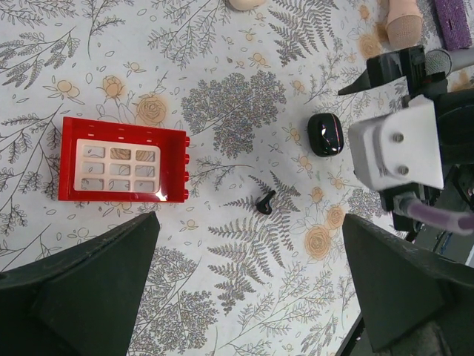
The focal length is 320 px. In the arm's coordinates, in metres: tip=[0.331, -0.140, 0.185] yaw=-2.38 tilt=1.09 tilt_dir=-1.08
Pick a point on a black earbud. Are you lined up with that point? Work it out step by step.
Black earbud: at (263, 205)
Spot straight below the gripper: (165, 225)
Offset right in the image: about 0.100 m
Offset up in the image: about 0.022 m
Image right, in the arm's axes = (cos(yaw), sin(yaw)) = (cos(-2.38), sin(-2.38)) = (-0.724, -0.690)
Image up, in the arm's axes = (-sin(yaw), cos(yaw)) = (0.690, -0.724)
Move = offset right * image right + offset up * image up = 0.100 * (-0.724, -0.690) + 0.022 * (0.690, -0.724) = (-0.057, -0.085) m
Goal = tip + move = (0.331, -0.140) + (-0.057, -0.085) = (0.274, -0.225) m
Length of the move = sqrt((-0.057)^2 + (-0.085)^2) = 0.102 m
Lined up (within 0.02 m)? 0.102 >= 0.02, so no
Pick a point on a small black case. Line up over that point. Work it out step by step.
Small black case: at (324, 126)
Spot straight below the gripper: (165, 225)
Offset right in the image: about 0.173 m
Offset up in the image: about 0.117 m
Image right, in the arm's axes = (cos(yaw), sin(yaw)) = (cos(-2.38), sin(-2.38)) = (-0.724, -0.690)
Image up, in the arm's axes = (-sin(yaw), cos(yaw)) = (0.690, -0.724)
Move = offset right * image right + offset up * image up = 0.173 * (-0.724, -0.690) + 0.117 * (0.690, -0.724) = (-0.045, -0.204) m
Goal = tip + move = (0.331, -0.140) + (-0.045, -0.204) = (0.286, -0.344) m
Length of the move = sqrt((-0.045)^2 + (-0.204)^2) = 0.209 m
Lined up already (within 0.02 m)? 0.209 >= 0.02, so no
